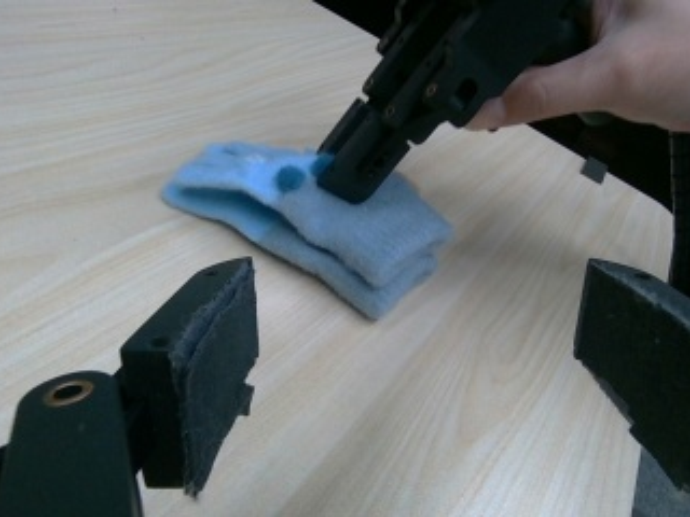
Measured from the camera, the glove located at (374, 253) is 19.7 centimeters away.
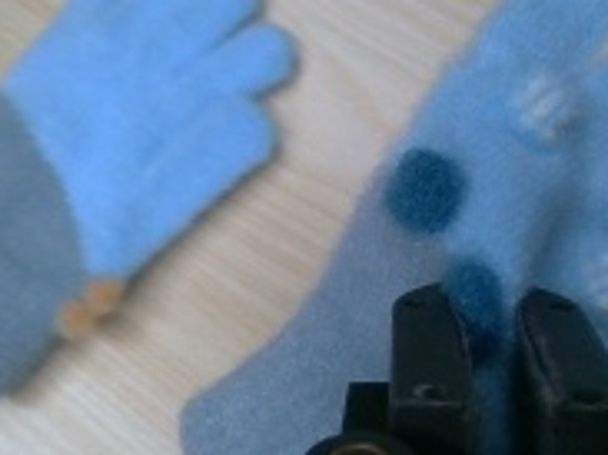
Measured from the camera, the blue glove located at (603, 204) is 9.4 centimeters away.
